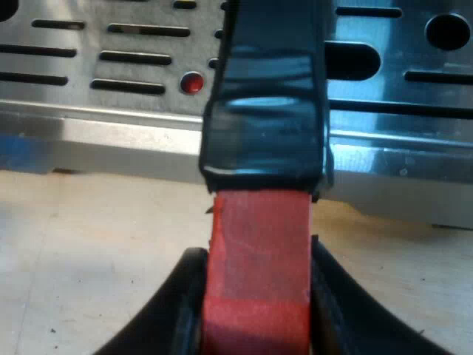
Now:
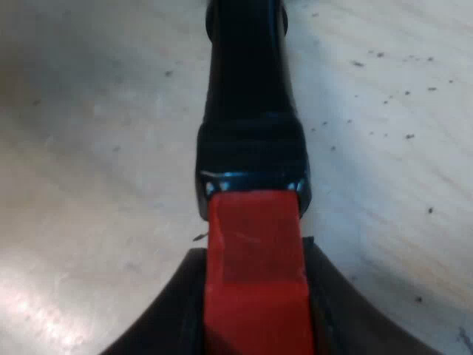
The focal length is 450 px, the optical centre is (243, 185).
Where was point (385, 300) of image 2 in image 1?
out of view
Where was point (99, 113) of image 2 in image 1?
out of view
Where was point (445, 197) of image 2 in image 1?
out of view
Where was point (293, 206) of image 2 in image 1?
on the gripper
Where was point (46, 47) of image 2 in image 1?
out of view
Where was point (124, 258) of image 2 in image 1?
out of view
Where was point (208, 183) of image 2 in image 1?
moved
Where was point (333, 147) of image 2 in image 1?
out of view
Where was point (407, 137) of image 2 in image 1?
out of view
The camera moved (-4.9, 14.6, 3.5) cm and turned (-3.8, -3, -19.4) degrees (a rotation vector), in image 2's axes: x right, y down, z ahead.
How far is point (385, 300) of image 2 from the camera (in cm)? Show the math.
Match in image 1: out of view, so can't triangulate
Depth ≈ 15.1 cm
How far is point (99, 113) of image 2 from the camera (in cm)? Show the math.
Match in image 1: out of view, so can't triangulate
Depth ≈ 18.4 cm
